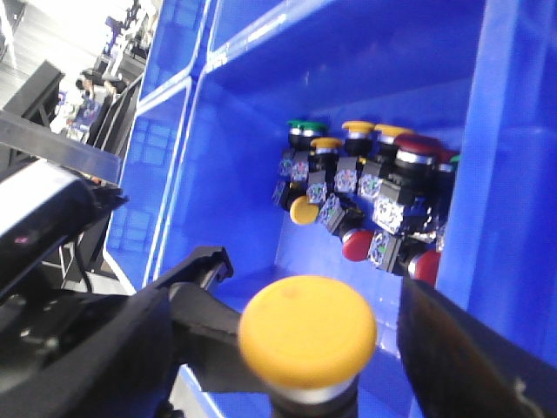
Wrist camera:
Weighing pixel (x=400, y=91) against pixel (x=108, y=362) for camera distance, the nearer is pixel (x=108, y=362).
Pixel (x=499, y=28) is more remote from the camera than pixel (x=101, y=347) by 7.8 cm.
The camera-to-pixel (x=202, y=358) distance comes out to 15.9 cm.
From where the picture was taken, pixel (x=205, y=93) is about 53.4 cm away.
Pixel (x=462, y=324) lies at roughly 8.8 cm from the camera.
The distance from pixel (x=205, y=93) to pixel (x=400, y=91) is 24.1 cm.
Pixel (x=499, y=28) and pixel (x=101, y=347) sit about 16.9 cm from each other.
